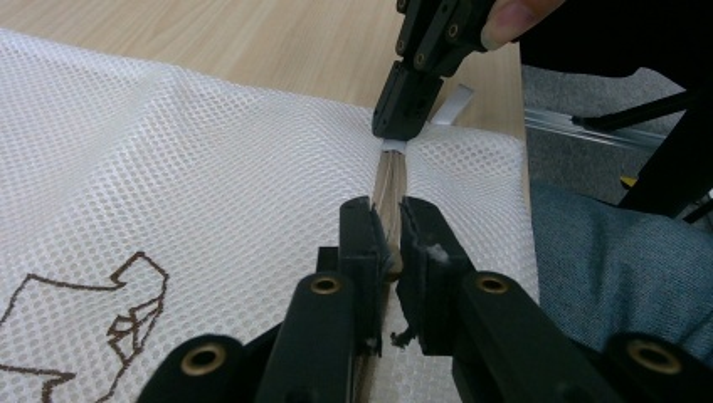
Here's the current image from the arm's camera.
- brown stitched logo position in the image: [126, 311]
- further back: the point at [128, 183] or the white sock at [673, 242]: Not in frame
